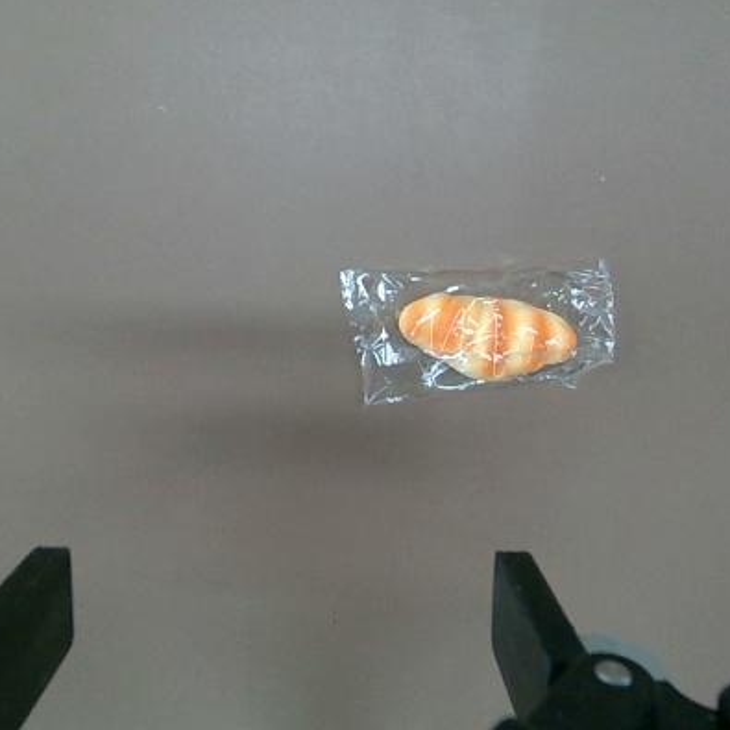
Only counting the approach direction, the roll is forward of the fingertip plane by 353 millimeters.
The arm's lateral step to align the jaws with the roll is 125 millimeters right.
